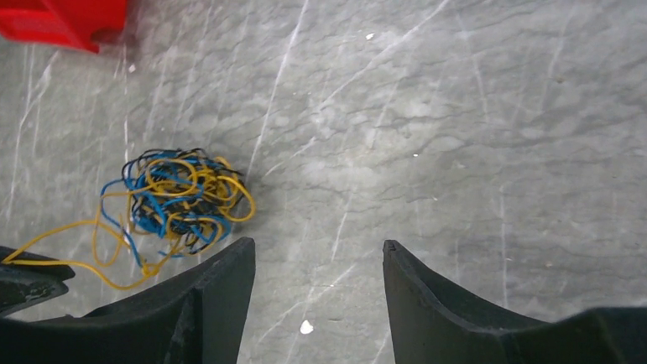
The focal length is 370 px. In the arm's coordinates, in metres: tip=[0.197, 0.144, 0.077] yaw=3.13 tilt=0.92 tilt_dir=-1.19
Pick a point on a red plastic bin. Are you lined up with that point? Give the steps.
Red plastic bin: at (64, 23)
Spot straight below the gripper: (375, 227)
Gap right in the picture ≈ -0.208 m
Gap up in the picture ≈ 0.138 m
Picture right, in the arm's axes = (cos(yaw), sin(yaw)) = (cos(3.13), sin(3.13)) = (-1.000, 0.012)
Picture up, in the arm's axes = (-sin(yaw), cos(yaw)) = (-0.012, -1.000)
Move = gap right · picture right + gap up · picture up = -0.208 · (-1.000, 0.012) + 0.138 · (-0.012, -1.000) = (0.206, -0.140) m
New position = tip + move = (0.197, 0.144) + (0.206, -0.140) = (0.403, 0.004) m
Length of the move = √(0.206² + (-0.140)²) = 0.249 m
Lined up (within 0.02 m)? 0.249 ≥ 0.02, so no
